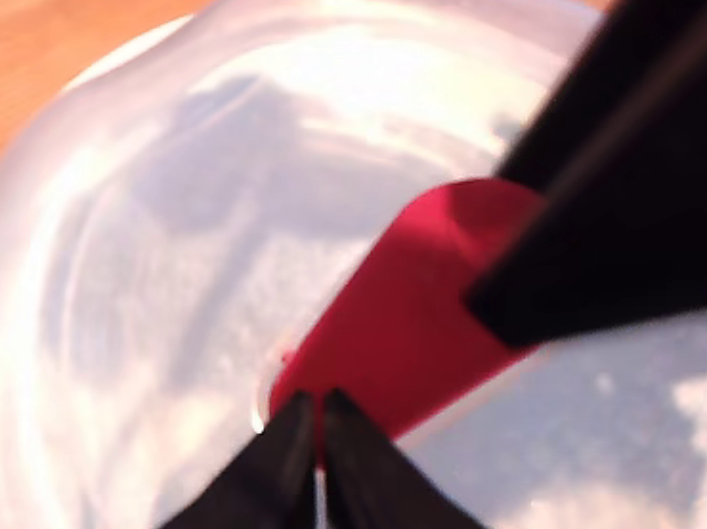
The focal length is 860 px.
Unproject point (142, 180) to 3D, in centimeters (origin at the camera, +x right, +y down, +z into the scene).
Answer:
(-5.2, -2.1, 21.1)

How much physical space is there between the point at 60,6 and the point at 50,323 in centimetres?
11.3

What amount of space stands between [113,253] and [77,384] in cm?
3.3

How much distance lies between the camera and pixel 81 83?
0.22m

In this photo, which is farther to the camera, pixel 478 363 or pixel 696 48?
pixel 478 363

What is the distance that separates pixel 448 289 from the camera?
0.13 meters

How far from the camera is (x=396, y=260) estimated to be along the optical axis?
0.434ft

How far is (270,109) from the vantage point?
23.0cm

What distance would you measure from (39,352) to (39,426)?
1.6cm

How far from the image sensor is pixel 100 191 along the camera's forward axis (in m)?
0.20

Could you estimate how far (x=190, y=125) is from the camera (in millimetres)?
221

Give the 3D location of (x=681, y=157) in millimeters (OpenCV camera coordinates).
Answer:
(35, -11, 94)

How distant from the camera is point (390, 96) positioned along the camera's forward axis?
0.24 meters

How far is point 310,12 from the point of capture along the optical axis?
241 millimetres

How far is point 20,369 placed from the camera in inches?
7.02

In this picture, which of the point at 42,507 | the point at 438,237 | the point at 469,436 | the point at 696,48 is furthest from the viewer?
the point at 469,436

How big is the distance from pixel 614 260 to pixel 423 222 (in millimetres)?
33

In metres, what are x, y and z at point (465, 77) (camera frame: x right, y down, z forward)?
(0.031, -0.053, 0.244)

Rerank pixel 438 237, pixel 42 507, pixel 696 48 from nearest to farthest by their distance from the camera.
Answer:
pixel 696 48 → pixel 438 237 → pixel 42 507

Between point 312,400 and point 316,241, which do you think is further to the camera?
point 316,241

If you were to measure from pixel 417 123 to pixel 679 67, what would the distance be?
0.15 metres

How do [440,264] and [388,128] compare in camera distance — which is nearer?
[440,264]

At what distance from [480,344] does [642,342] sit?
98mm
